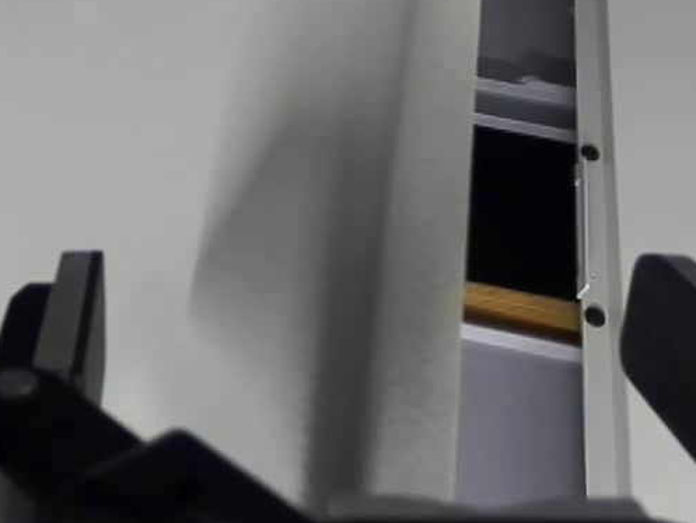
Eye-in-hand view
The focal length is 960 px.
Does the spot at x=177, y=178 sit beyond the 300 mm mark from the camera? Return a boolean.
true

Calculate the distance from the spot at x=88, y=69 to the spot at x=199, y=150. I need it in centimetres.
12.0 cm

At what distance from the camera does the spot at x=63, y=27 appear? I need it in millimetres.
763 mm

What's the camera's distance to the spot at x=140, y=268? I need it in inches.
26.2 in

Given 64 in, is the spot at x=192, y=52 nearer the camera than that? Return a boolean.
true

